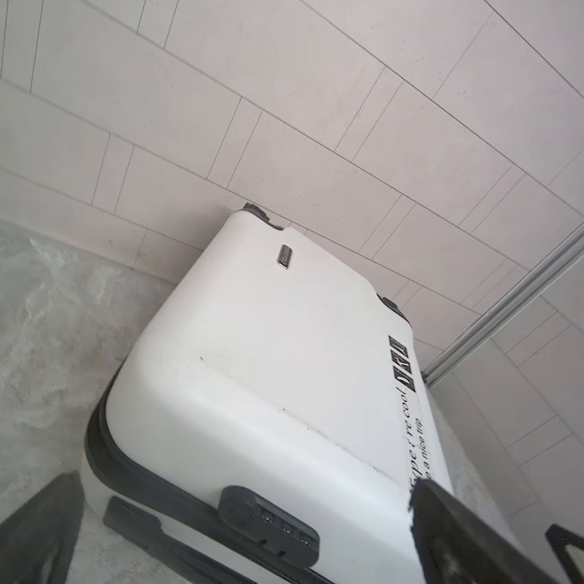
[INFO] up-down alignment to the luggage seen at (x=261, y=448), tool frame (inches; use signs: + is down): 4
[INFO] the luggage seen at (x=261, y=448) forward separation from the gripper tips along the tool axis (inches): 4
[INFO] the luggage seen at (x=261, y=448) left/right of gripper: right
